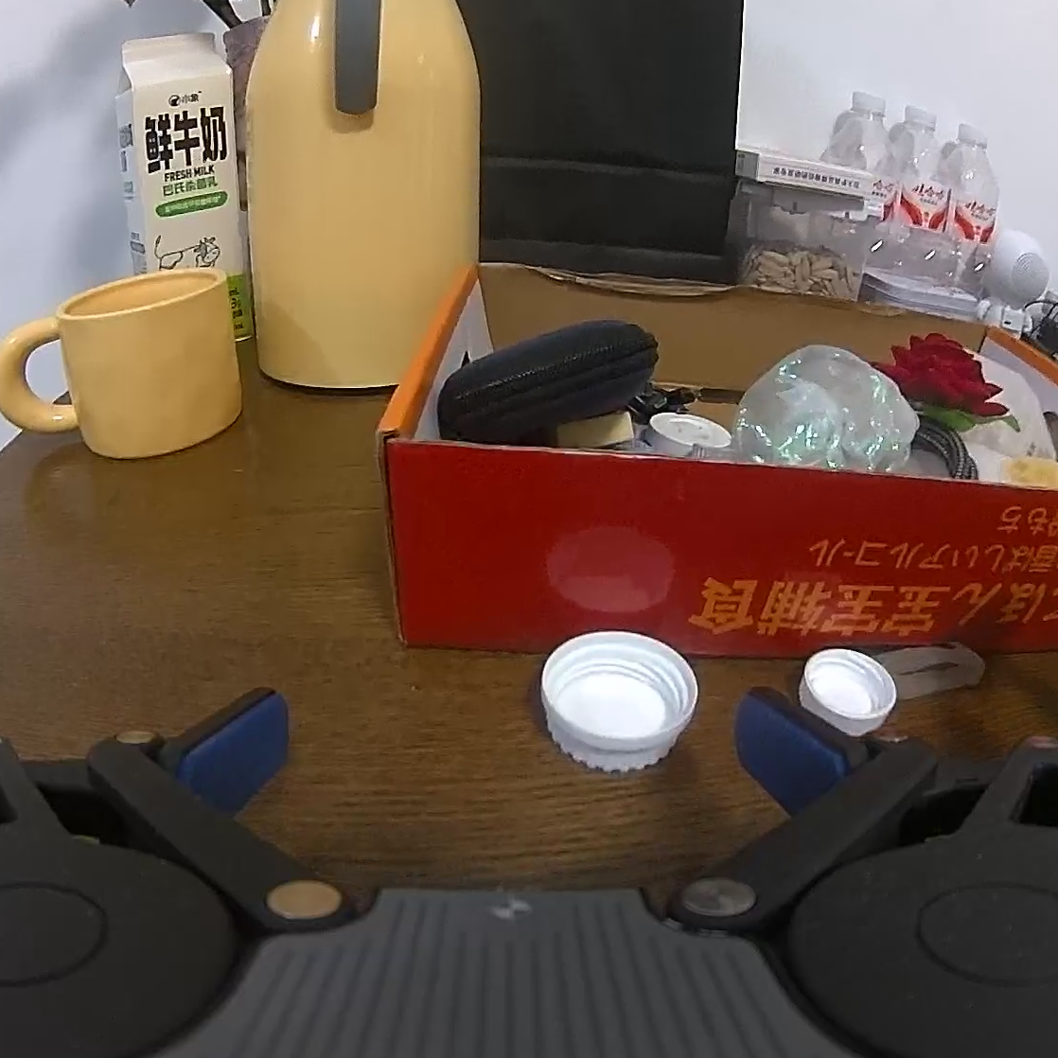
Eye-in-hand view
Q: What's the grasp width for the large white cap at <618, 711>?
(a) 0.024 m
(b) 0.070 m
(c) 0.120 m
(d) 0.041 m
A: (d)
Q: Tell me the distance between the camera and the yellow thermos jug.
(a) 0.318 m
(b) 0.168 m
(c) 0.047 m
(d) 0.089 m
A: (a)
Q: From the camera, how far is the box?
(a) 0.194 m
(b) 0.415 m
A: (a)
Q: In terms of distance to the camera, which is greater: the large white cap at <618, 711> or the milk carton?
(a) the milk carton
(b) the large white cap
A: (a)
Q: Looking at this photo, what's the depth of the black paper bag?
(a) 1.415 m
(b) 0.644 m
(c) 0.434 m
(d) 0.955 m
A: (c)
Q: I'm trying to figure out if the yellow mug or the smaller white cap at <848, 691> is closer to the camera. Which?
(a) the smaller white cap
(b) the yellow mug
A: (a)
